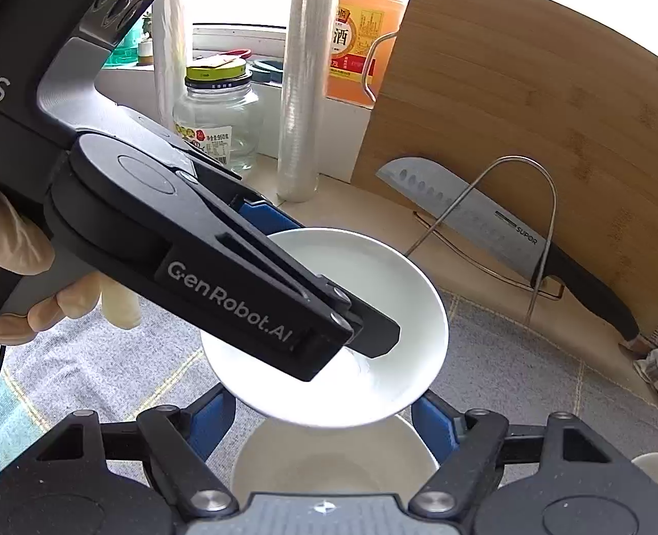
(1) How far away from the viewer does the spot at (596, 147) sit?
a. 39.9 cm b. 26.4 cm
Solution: b
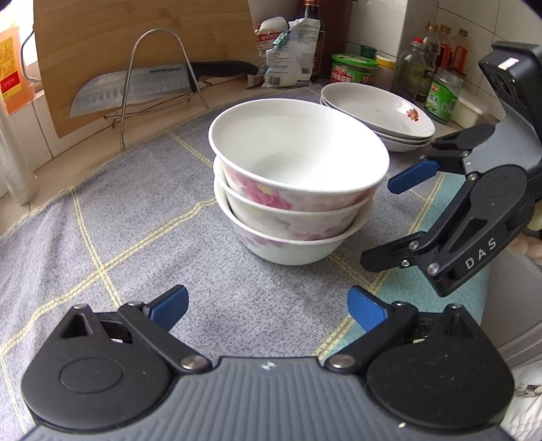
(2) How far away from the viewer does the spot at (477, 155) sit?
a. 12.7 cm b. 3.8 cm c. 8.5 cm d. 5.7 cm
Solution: a
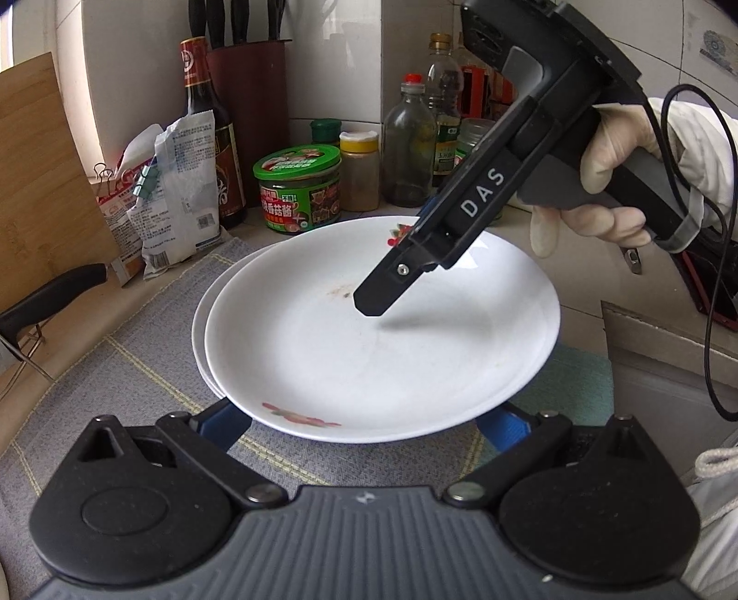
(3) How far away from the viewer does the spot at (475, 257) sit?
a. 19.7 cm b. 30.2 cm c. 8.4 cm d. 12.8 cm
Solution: a
